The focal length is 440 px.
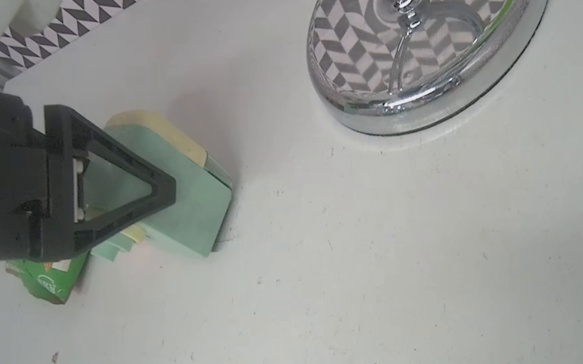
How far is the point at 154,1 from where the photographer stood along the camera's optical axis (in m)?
0.494

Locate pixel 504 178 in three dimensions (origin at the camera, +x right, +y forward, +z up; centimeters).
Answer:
(10.5, 21.9, 0.0)

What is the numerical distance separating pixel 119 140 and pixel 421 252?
179mm

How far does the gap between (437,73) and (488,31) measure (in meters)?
0.030

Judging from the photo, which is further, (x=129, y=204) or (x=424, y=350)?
(x=129, y=204)

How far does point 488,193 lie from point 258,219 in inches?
5.51

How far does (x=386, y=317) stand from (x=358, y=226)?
0.052 metres

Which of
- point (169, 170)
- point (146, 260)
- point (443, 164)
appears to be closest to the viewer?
point (443, 164)

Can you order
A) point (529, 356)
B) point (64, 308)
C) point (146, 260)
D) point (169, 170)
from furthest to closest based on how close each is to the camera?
point (64, 308), point (146, 260), point (169, 170), point (529, 356)

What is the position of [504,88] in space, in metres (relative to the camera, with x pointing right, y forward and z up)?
(0.111, 0.240, 0.044)

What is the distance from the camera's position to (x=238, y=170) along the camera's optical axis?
1.047 ft

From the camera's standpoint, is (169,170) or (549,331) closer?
(549,331)

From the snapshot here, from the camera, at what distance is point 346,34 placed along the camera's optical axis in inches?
11.54

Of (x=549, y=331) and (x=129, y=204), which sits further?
(x=129, y=204)

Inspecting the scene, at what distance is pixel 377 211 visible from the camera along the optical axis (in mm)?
247

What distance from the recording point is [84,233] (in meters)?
0.225

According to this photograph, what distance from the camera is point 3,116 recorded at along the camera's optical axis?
0.638ft

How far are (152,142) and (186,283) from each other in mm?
96

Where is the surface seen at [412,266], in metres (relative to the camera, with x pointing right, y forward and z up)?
(0.063, 0.224, -0.042)

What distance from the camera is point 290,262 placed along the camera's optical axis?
26.3 cm

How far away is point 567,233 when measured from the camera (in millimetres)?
194

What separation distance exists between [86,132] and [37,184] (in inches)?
1.49

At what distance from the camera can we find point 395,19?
27.6 centimetres
